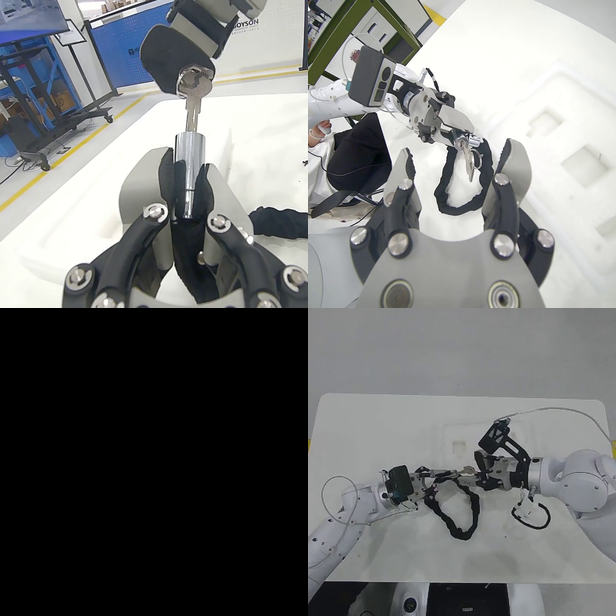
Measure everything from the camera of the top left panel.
Input: How long would a straight line from the spot at [71, 155] to the silver key at [194, 101] be, in inches?
Output: About 86.7 inches.
Input: please estimate depth for the silver key at [194, 101]
Answer in inches.
Output: About 5.4 inches.
Input: How far are the spot at [66, 133] and the spot at [46, 108] from each other, in inches?
Output: About 13.8 inches.
Input: Give me the depth of the spot at [71, 155]. Answer in inches.
Output: About 85.8 inches.
Input: how much behind the spot at [277, 217] is the spot at [46, 108]
Answer in inches.
Output: About 97.4 inches.
Input: the camera and the spot at [66, 133] less than 60 inches apart?
Output: No.
Input: Of the spot at [40, 185] and the spot at [190, 162], which sits deeper in the scene?
Output: The spot at [40, 185].
Input: What's the distance between the spot at [277, 217] and the spot at [69, 238], in inches?
Output: About 9.3 inches.
